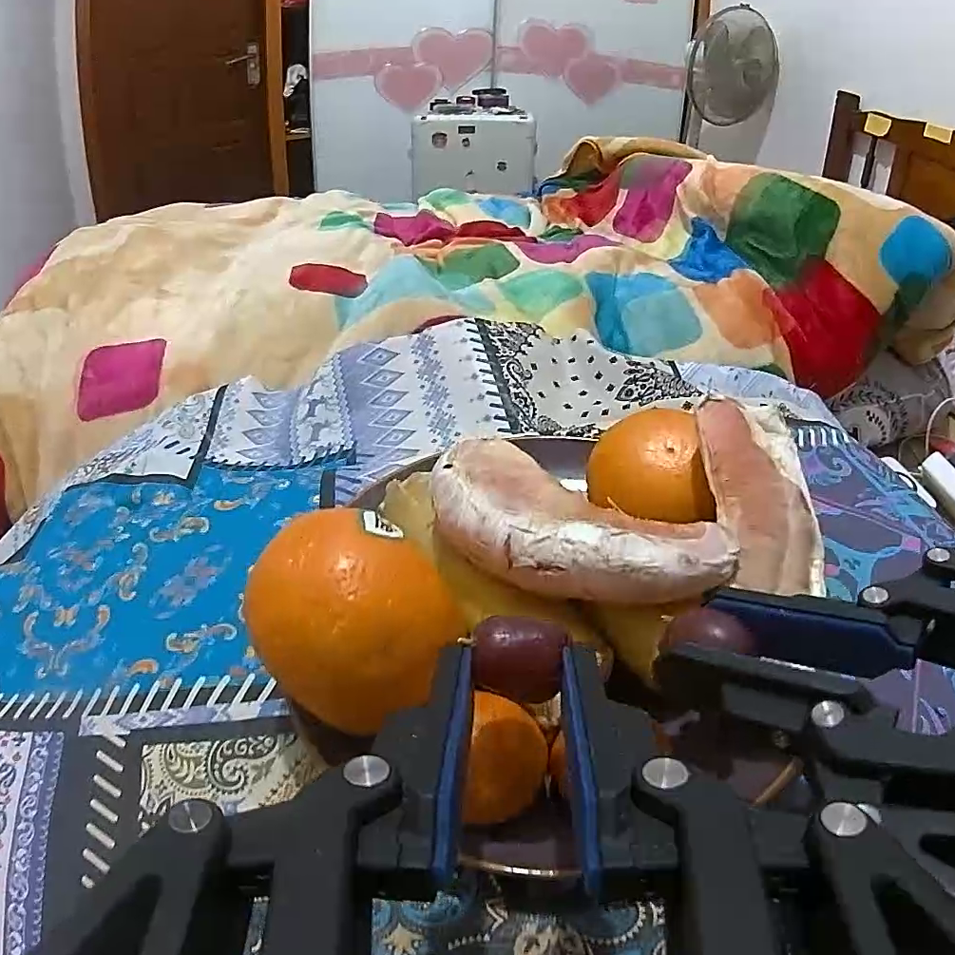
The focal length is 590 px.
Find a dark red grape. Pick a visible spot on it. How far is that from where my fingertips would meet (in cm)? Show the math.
Where the fingertips would meet: at (521, 666), depth ≈ 13.1 cm
Dark red grape: at (519, 658), depth ≈ 11.9 cm
Forward = object depth − fingertip depth = 11.9 − 13.1 = -1.2 cm
Right of the fingertips ≈ -0.1 cm
Down from the fingertips ≈ -0.5 cm
Straight-line distance = √(forward² + right² + down²) = √((-1.2)² + (-0.1)² + (-0.5)²) = 1.3 cm
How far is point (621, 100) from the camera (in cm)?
171.3
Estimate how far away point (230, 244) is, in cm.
64.1
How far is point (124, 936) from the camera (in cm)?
4.3
